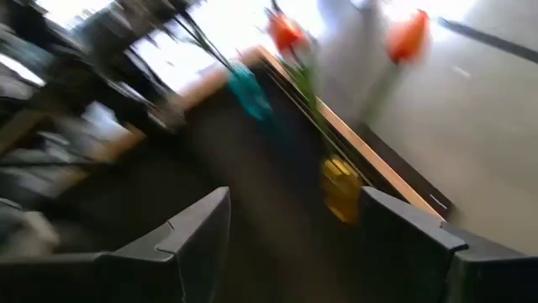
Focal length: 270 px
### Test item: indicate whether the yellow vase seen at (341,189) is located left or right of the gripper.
right

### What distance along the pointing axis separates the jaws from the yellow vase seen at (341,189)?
roughly 25.5 centimetres

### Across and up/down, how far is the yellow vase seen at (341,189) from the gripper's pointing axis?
8.6 centimetres right, then 13.4 centimetres down

